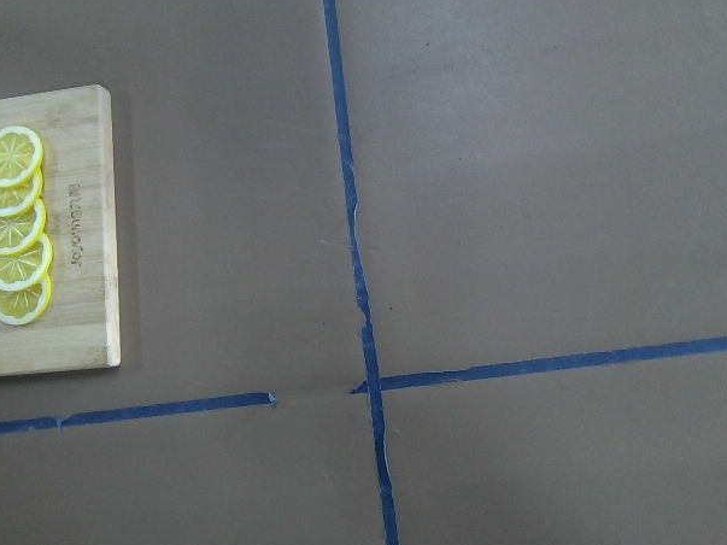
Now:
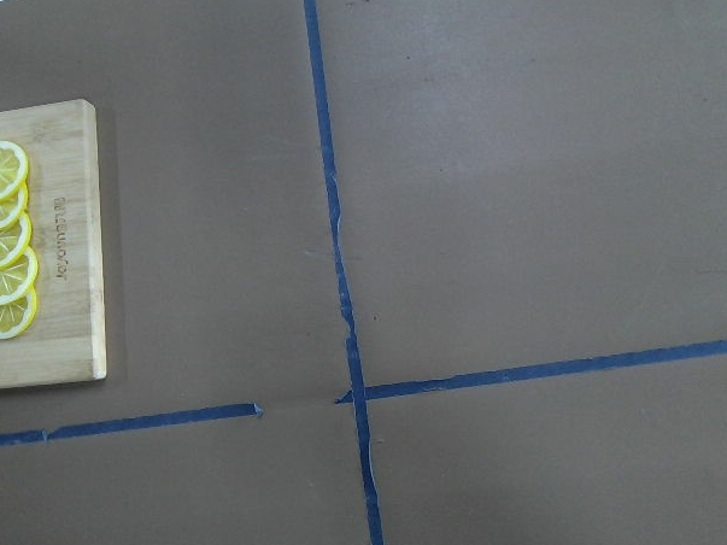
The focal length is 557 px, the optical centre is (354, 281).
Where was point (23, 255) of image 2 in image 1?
[37, 241]
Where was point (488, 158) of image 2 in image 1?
[508, 147]
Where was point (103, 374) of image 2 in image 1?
[116, 361]
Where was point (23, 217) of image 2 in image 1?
[38, 203]
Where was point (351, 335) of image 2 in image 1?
[367, 325]
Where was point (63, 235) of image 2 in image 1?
[77, 222]
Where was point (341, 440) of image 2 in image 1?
[356, 431]
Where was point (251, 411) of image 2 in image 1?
[265, 400]
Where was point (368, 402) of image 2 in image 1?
[383, 392]
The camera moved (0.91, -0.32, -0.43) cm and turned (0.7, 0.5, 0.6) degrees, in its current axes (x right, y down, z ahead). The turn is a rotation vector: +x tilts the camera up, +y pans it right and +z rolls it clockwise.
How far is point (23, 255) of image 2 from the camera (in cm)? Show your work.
Match in image 1: (37, 241)
Lens distortion: small
With the camera's turn undone = (37, 241) rotated by (-0.7, -0.5, -0.6) degrees = (30, 251)
Shift in x = 30 - 23 = 7 px, too small to triangulate
Depth by eye ≈ 46.5 cm
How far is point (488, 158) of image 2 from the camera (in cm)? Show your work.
Match in image 1: (508, 147)
Lens distortion: small
With the camera's turn undone = (508, 147) rotated by (-0.7, -0.5, -0.6) degrees = (501, 153)
Shift in x = 501 - 488 = 13 px
Pixels from centre = 501 - 354 = 147 px
Depth = (focal length * move right - pixels from centre * move ahead) / shift = (557 * 0.91 - 147 * (-0.43)) / 13 = (506.87 - (-63.21)) / 13 = 570.08 / 13 = 43.9 cm
